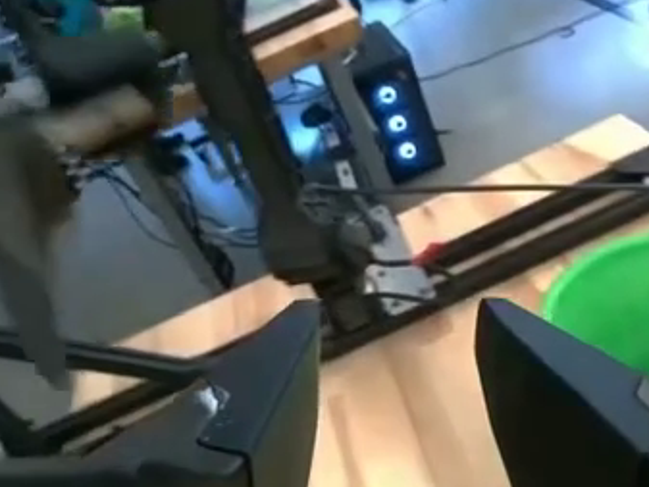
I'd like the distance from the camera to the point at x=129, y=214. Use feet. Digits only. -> 9.9
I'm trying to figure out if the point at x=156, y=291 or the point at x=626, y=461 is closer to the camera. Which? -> point at x=626, y=461
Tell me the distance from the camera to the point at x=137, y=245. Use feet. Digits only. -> 9.1
